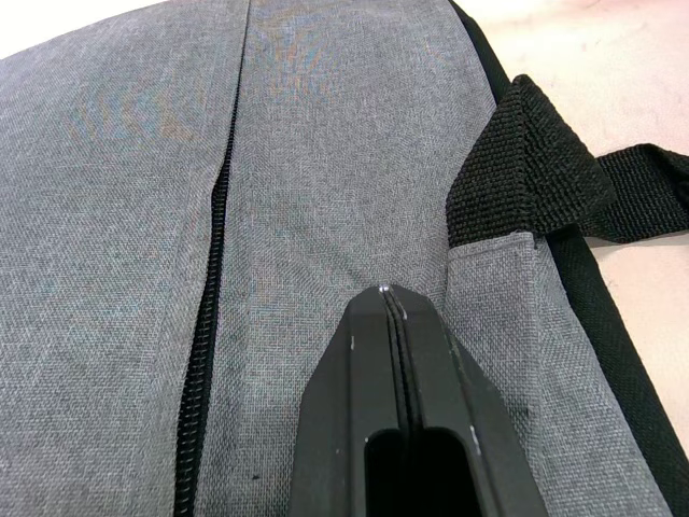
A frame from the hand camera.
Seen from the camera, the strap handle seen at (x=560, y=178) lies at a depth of 4.0 inches.
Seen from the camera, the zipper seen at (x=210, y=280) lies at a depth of 4.0 inches.
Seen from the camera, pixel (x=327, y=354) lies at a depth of 2.9 inches.
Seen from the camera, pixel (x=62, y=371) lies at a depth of 3.5 inches.
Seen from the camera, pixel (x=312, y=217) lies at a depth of 4.4 inches.
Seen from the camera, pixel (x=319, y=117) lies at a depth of 5.3 inches.
